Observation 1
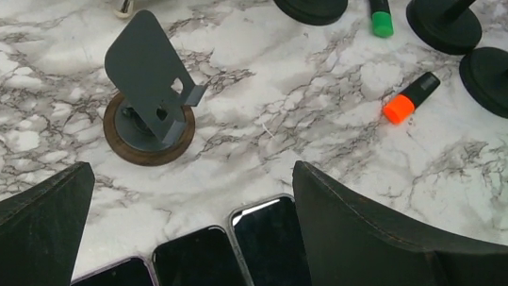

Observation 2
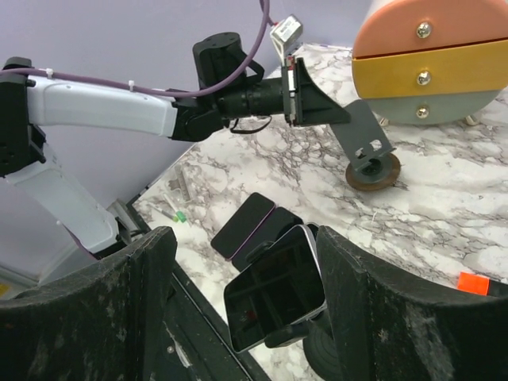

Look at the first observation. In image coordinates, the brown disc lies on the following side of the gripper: left.
